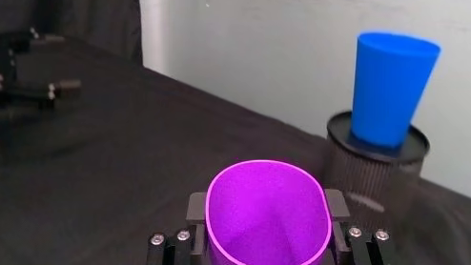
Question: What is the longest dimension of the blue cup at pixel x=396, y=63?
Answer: Around 97 millimeters long.

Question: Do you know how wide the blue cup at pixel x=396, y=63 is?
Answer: 49 millimeters wide.

